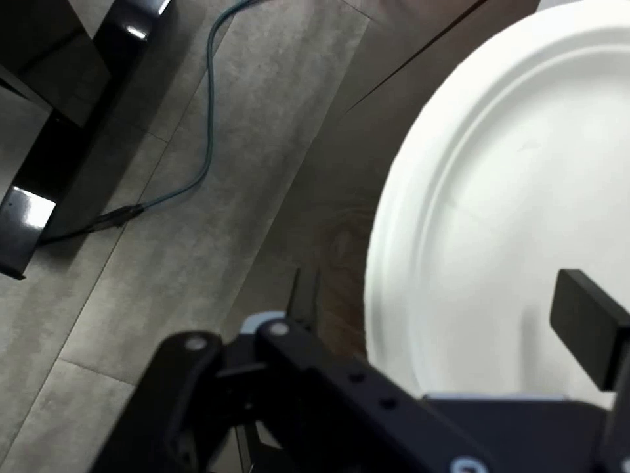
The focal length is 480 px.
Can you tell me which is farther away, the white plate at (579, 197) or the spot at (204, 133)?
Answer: the spot at (204, 133)
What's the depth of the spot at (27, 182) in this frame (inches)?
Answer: roughly 31.7 in
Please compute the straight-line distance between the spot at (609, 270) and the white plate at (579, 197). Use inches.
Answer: roughly 1.3 in
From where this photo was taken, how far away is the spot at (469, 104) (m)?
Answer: roughly 0.157 m
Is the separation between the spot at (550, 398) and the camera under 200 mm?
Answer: yes
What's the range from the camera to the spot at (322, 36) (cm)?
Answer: roughly 100.2 cm
